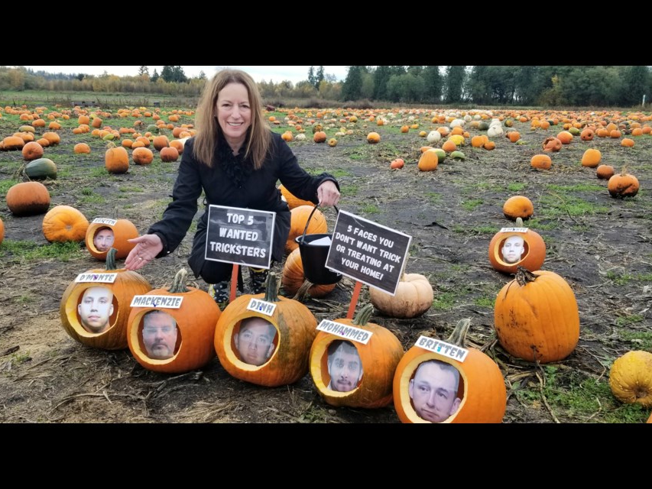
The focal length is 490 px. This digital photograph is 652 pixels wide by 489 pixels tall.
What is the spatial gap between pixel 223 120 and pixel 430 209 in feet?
15.1

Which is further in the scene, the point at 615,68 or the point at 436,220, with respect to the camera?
the point at 615,68

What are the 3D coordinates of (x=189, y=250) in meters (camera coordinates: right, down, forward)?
(-1.54, 0.06, 5.48)

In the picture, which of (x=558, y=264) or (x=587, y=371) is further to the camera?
(x=558, y=264)

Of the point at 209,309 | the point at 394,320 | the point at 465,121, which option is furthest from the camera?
the point at 465,121

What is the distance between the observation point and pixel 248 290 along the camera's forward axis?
14.1 ft

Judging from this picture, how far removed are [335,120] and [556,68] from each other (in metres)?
39.6

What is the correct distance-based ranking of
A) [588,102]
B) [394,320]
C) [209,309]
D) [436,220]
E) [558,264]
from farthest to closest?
[588,102] → [436,220] → [558,264] → [394,320] → [209,309]

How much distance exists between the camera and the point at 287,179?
380 cm

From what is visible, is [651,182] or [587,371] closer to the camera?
[587,371]

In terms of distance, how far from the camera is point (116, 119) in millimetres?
19870

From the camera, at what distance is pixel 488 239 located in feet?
19.3

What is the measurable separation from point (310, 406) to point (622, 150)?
536 inches

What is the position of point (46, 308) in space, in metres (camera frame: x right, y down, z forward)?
(-2.29, 0.52, 3.98)

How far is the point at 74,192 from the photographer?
26.2ft

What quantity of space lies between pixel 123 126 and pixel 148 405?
54.4 feet

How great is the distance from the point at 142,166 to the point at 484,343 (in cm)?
913

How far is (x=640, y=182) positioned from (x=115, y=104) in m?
25.0

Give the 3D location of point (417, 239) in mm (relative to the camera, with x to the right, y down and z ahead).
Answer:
(1107, -60, 5868)

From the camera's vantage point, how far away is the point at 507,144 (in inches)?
597

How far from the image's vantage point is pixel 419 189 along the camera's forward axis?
28.7 feet

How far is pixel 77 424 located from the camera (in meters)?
2.49

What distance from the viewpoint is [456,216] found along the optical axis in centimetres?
692
